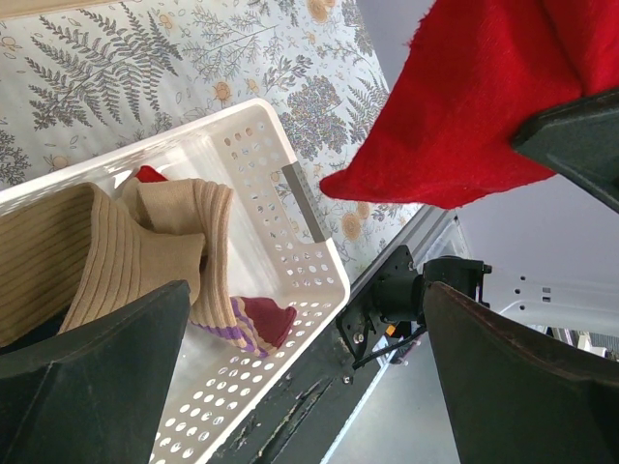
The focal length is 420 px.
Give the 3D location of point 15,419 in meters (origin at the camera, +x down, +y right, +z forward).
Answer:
(0.029, -0.045, 0.063)

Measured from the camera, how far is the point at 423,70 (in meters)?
0.123

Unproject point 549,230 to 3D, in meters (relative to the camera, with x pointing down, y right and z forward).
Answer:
(-0.003, 0.431, 0.735)

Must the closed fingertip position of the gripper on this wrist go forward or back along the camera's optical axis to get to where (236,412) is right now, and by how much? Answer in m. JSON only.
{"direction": "forward", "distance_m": 0.159}

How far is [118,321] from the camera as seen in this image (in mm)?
101

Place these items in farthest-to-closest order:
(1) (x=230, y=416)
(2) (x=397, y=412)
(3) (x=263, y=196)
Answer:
(2) (x=397, y=412) → (3) (x=263, y=196) → (1) (x=230, y=416)

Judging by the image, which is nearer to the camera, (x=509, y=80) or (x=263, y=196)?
(x=509, y=80)

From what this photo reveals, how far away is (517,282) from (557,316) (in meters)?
0.052

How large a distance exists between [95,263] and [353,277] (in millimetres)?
365

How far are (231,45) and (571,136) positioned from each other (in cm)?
40.8

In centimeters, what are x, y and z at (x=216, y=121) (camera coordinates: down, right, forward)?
(-9.0, -7.6, 33.8)

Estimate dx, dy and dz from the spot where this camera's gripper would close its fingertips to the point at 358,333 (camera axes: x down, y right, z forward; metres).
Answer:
(0.110, 0.064, 0.385)

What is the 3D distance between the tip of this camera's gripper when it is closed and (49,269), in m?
0.223

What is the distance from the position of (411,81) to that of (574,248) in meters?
0.750

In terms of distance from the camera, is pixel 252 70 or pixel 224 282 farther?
pixel 252 70

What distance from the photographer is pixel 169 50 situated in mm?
398

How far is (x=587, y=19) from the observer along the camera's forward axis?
10.8 cm

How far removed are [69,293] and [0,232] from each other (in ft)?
0.189

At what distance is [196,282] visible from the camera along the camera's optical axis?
28.5cm

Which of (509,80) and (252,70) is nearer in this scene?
(509,80)

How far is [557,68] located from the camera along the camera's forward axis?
0.117 meters

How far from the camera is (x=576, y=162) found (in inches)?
5.37

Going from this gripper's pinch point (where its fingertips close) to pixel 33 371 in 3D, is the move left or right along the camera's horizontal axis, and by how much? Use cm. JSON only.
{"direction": "left", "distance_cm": 4.6}

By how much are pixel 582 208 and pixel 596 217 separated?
0.082 ft

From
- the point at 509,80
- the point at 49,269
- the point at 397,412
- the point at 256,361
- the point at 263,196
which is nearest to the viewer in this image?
the point at 509,80

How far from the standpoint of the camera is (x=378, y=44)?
2.240ft

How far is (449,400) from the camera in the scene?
12.3cm
